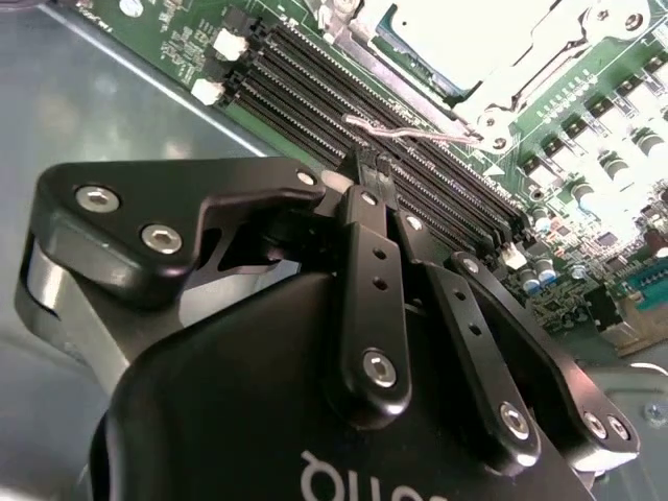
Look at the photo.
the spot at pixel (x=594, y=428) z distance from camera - 8.8 centimeters
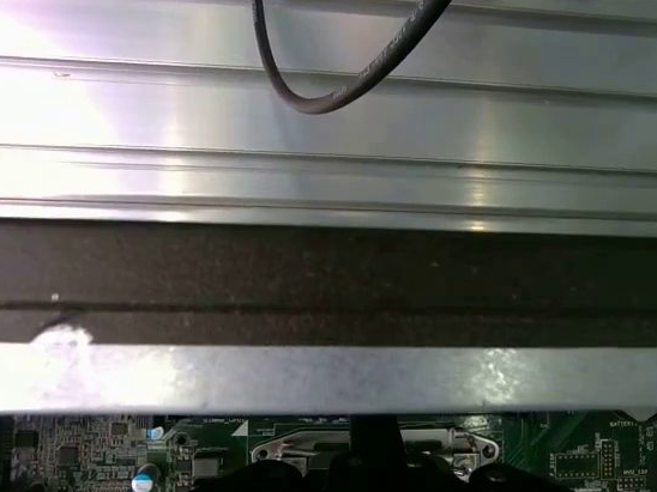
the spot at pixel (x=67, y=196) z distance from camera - 23.3 centimeters
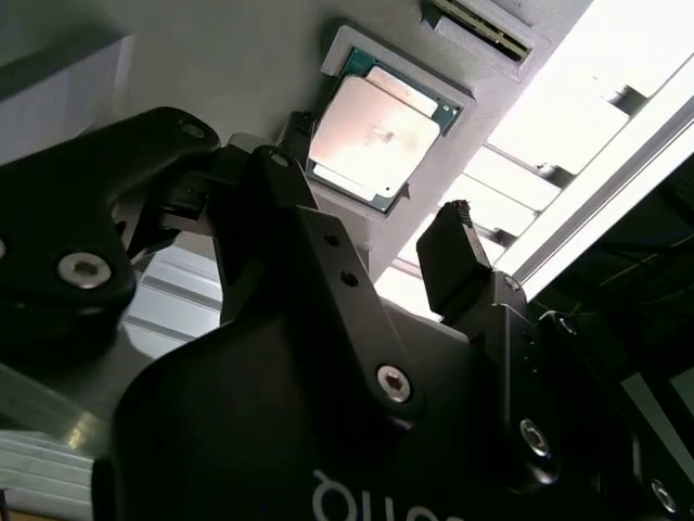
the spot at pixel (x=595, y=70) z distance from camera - 16.8 centimeters
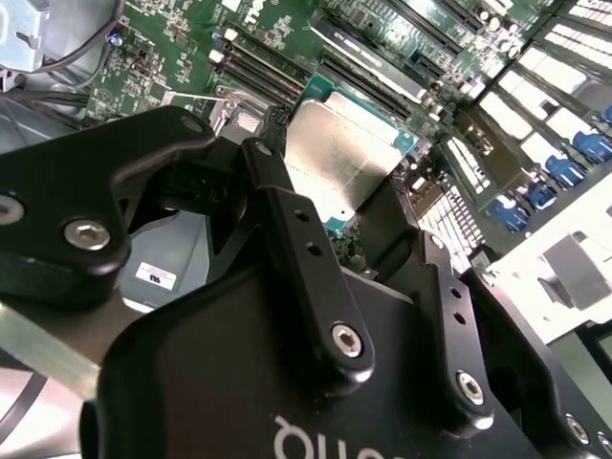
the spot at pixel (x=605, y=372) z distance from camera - 131.2 centimeters
